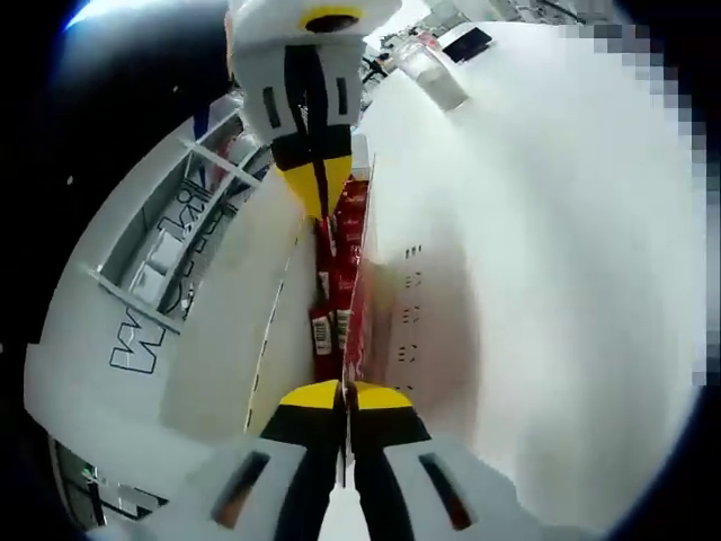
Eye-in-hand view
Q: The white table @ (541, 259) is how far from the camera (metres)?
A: 0.151m
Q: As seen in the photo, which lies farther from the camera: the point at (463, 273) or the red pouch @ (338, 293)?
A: the point at (463, 273)
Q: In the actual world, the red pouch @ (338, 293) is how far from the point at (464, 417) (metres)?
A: 0.143m
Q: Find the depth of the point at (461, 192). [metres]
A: 0.265m
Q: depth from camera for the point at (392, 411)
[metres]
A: 0.078m
